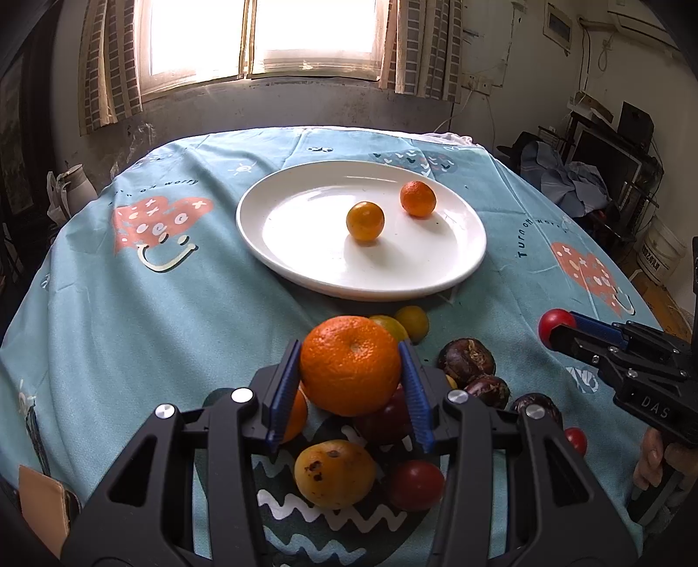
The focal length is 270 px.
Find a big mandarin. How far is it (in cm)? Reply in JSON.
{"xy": [350, 357], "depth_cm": 10.1}
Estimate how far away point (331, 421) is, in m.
0.144
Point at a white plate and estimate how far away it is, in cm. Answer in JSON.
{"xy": [292, 217], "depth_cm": 28.4}
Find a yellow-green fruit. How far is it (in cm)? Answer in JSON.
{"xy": [413, 317], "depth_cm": 18.2}
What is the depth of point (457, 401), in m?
0.071
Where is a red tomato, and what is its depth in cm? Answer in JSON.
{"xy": [556, 317], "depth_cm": 14.1}
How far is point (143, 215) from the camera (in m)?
0.269
